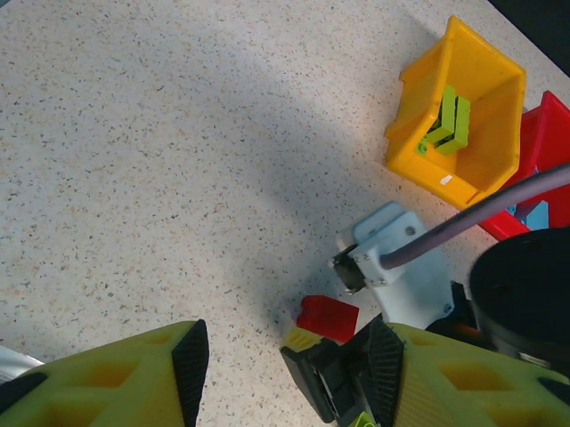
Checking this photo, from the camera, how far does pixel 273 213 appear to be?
0.327 metres

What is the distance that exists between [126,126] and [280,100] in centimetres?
15.3

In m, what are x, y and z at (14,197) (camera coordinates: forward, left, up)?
(0.251, 0.198, 0.011)

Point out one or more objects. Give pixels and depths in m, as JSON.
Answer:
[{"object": "yellow-orange bin", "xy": [459, 116], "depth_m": 0.409}, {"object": "red brick", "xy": [328, 318], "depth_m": 0.290}]

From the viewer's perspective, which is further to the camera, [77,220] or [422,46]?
[422,46]

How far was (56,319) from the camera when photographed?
0.244 m

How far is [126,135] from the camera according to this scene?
0.292m

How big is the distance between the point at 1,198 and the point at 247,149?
0.195 metres

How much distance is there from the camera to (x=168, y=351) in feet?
0.230

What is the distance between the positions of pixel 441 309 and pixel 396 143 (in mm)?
213

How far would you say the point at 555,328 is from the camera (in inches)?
3.99

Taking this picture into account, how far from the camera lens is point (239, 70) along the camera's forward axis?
0.348 meters

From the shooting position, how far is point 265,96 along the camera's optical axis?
0.353 metres

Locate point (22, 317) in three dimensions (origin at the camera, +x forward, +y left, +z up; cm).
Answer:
(23.7, 18.2, -7.2)

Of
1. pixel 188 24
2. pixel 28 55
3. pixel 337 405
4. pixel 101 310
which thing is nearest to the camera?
pixel 337 405

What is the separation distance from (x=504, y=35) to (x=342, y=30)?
0.321 m

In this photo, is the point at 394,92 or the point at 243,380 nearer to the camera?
the point at 243,380

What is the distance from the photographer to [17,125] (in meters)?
0.262
